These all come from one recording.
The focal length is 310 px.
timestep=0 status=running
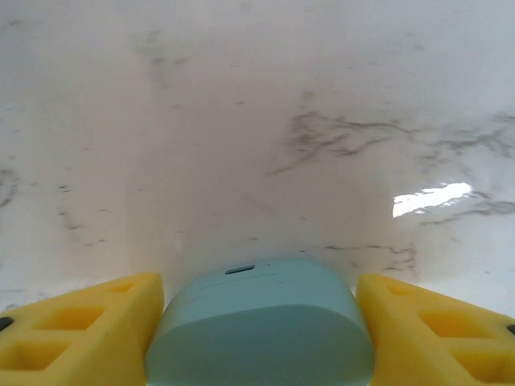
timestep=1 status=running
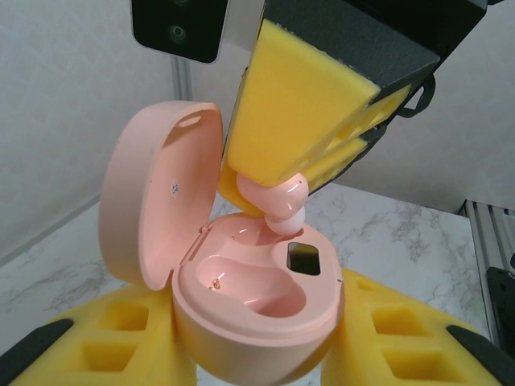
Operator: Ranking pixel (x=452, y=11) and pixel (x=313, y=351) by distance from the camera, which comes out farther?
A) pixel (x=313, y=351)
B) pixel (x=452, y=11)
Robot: B
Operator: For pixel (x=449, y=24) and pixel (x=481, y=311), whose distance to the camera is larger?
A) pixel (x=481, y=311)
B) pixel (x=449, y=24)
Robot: A
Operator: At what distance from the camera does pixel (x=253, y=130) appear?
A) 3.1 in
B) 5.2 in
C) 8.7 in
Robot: A
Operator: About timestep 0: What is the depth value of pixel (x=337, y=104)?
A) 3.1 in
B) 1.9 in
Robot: A
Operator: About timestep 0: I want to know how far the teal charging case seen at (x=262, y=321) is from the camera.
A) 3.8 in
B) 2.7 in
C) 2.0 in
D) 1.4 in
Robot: B
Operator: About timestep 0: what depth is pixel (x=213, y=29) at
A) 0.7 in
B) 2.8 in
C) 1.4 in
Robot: B
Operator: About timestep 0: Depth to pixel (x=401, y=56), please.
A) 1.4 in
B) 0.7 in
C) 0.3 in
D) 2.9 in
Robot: D
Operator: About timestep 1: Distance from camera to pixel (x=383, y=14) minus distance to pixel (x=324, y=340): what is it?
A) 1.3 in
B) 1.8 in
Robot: B
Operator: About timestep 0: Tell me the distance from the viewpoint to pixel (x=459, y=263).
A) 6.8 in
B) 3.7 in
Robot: B
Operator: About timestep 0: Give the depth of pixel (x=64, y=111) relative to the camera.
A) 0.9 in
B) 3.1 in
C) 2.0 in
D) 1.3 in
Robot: B
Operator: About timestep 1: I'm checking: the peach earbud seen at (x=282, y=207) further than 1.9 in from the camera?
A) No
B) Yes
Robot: B
